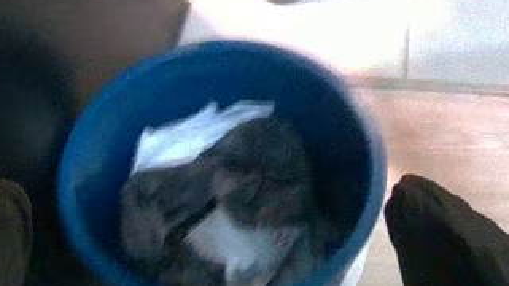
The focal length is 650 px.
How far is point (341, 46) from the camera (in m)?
0.958
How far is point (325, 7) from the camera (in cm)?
100.9
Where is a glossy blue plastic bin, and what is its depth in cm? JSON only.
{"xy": [169, 86], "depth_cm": 68.9}
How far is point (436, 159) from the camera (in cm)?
82.3
